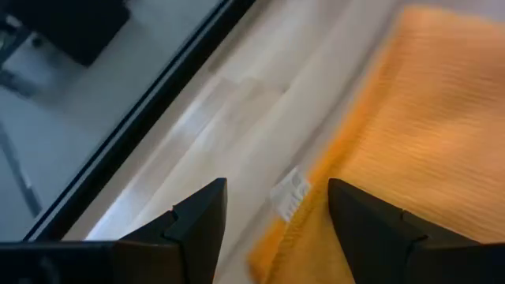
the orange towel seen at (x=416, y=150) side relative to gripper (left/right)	Right.
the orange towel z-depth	128 mm.
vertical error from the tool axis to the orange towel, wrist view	9 mm up.
